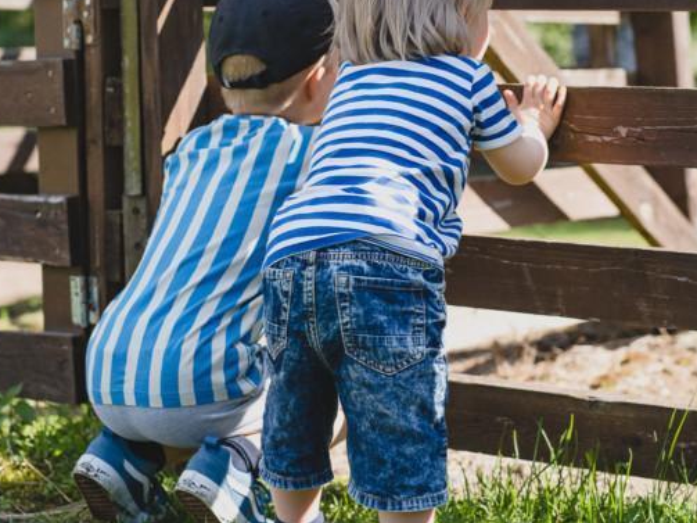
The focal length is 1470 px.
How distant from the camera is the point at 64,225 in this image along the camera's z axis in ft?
13.9

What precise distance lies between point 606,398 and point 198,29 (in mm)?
1528

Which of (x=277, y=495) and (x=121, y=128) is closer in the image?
(x=277, y=495)

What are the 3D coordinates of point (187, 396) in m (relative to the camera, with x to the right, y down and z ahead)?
(-0.37, 0.31, 3.44)

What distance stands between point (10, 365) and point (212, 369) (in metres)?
1.19

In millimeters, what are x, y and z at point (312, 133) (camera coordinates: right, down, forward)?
(-86, -304, 3494)

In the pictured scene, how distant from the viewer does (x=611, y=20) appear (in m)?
5.56

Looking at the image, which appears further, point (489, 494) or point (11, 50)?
point (11, 50)

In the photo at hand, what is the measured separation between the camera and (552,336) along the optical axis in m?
6.03

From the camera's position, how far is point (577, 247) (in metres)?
3.70

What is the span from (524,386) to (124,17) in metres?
1.50

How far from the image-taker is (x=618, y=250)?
11.9ft

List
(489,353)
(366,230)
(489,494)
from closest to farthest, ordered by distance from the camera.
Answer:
(366,230) < (489,494) < (489,353)

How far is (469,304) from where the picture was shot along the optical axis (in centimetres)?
389

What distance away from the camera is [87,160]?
4232 millimetres

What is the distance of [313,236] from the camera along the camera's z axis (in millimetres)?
3058

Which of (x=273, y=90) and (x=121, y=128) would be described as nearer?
(x=273, y=90)

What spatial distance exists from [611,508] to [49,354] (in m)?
1.75

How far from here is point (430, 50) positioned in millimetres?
3144

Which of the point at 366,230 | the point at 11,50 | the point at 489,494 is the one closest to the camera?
the point at 366,230

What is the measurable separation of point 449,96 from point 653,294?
0.83 m

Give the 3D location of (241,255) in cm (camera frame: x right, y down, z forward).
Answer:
(-25, -1, 349)

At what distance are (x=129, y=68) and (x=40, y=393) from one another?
1.01 m
